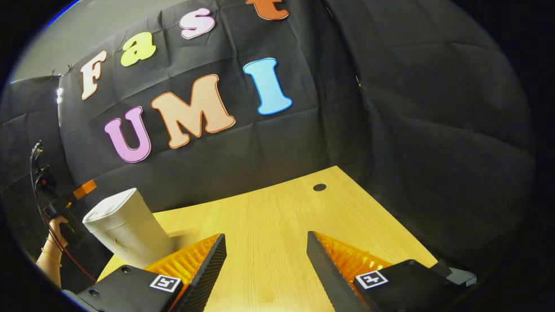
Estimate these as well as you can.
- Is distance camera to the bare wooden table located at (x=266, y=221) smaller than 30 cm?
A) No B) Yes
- A
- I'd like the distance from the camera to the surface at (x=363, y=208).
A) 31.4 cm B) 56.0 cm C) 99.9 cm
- B
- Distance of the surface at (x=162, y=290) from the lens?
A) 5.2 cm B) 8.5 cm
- A
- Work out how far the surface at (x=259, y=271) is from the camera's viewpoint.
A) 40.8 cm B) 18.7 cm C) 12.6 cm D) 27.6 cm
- A
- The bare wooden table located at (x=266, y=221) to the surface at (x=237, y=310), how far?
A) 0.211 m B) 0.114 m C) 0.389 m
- C
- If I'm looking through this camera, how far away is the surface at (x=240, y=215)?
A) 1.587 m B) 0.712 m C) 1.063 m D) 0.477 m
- B
